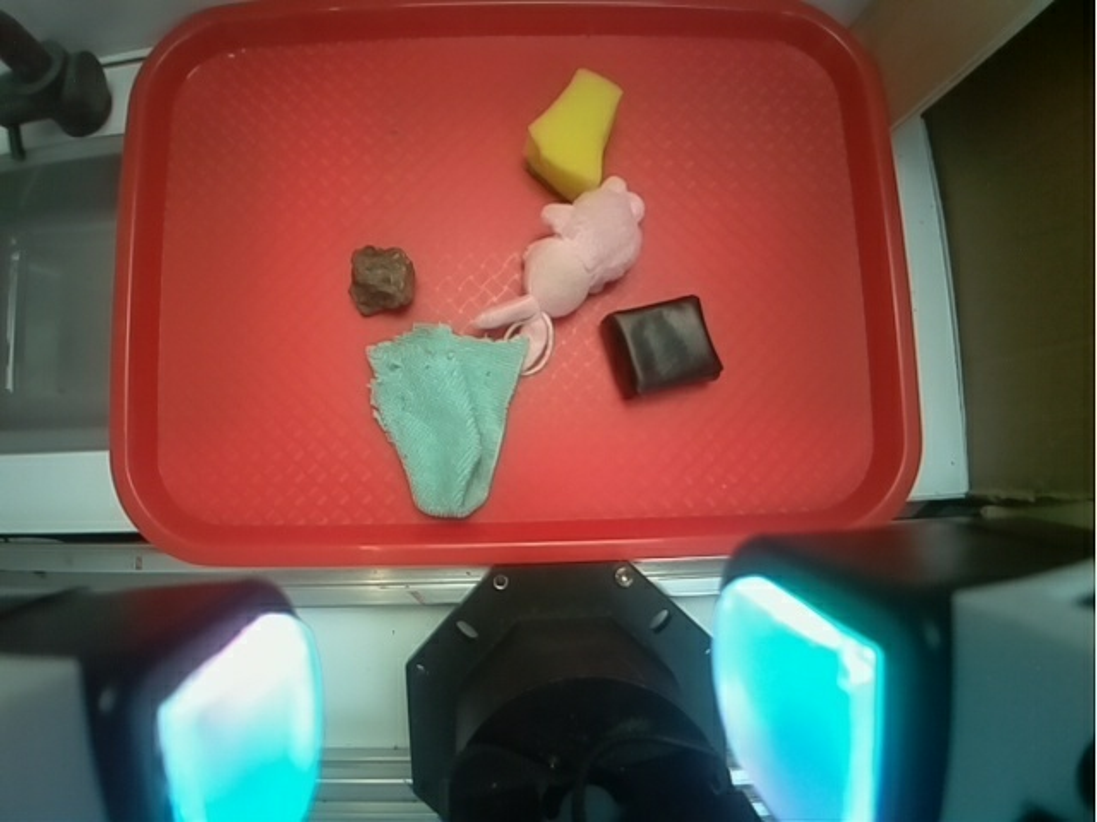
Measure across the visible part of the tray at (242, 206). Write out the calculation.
Real span ≈ 40.2 cm
Edges: (117, 283), (907, 283)
Span in pixels = 907 - 117 = 790 px
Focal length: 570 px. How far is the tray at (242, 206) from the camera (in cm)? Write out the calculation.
Distance = focal length · real span / span in pixels = 570 · 40.2 / 790 = 29.0 cm
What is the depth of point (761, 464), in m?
0.287
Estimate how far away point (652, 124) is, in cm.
29.5
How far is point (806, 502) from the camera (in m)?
0.286
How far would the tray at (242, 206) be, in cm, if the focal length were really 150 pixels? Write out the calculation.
Distance = focal length · real span / span in pixels = 150 · 40.2 / 790 = 7.6 cm
